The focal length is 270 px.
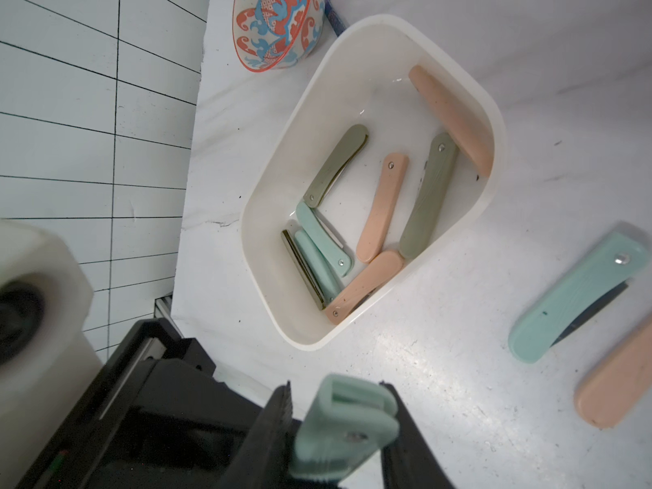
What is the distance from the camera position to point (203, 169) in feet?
1.58

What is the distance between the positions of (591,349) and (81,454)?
0.865ft

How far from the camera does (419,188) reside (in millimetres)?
235

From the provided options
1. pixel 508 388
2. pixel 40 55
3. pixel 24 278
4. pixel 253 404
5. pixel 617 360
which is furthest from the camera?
pixel 40 55

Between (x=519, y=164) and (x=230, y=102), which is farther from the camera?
(x=230, y=102)

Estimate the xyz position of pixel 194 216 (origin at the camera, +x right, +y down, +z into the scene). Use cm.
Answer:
(-24.1, -4.8, 51.0)

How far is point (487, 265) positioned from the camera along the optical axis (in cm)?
20.9

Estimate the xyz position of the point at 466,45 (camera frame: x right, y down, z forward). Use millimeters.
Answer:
(109, -144, 210)

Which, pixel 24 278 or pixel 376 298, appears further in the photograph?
pixel 376 298

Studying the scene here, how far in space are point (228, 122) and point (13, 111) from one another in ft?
0.95

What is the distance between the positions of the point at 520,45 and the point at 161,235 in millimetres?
645

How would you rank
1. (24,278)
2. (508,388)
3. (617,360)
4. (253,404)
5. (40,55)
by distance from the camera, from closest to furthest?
1. (24,278)
2. (253,404)
3. (617,360)
4. (508,388)
5. (40,55)

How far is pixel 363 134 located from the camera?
0.26 metres

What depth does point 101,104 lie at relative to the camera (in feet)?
1.49

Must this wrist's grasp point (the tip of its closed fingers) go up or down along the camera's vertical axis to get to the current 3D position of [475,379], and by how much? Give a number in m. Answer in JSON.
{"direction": "down", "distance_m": 0.052}

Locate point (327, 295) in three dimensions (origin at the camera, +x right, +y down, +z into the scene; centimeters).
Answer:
(0.2, 5.2, 29.9)

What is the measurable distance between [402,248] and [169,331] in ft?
0.59

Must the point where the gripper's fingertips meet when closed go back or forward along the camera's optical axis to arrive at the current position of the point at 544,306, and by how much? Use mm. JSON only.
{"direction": "forward", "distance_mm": 87}

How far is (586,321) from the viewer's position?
6.74 inches

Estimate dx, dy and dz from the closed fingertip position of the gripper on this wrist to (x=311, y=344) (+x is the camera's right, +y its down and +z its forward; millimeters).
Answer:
(-16, 33, 150)

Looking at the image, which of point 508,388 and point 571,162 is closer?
point 571,162

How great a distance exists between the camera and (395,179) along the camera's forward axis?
0.792ft

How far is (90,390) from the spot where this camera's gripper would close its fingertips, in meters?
0.09

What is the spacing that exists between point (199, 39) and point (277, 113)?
0.30 m

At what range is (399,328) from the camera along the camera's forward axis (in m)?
0.26

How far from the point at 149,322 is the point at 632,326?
0.27 meters

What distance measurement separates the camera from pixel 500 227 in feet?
0.66
